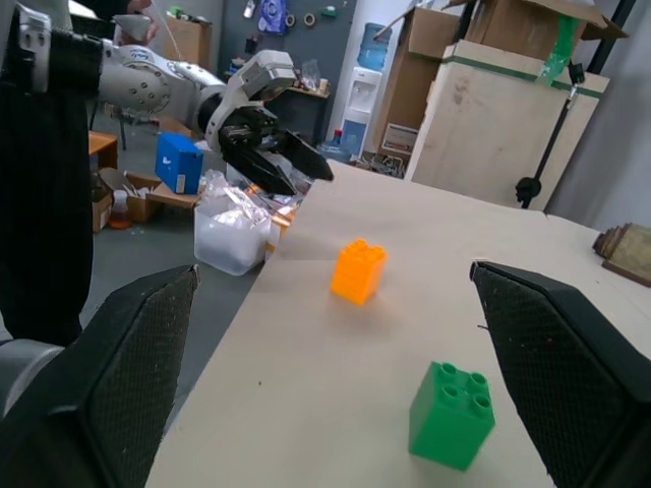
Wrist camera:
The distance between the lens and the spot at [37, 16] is 31.6 centimeters.
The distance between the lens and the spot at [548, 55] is 116.1 centimeters.
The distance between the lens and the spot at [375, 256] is 32.7 centimeters.
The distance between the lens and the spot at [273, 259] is 35.9 centimeters.
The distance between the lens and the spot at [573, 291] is 7.4 centimeters.
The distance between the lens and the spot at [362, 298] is 32.8 centimeters.
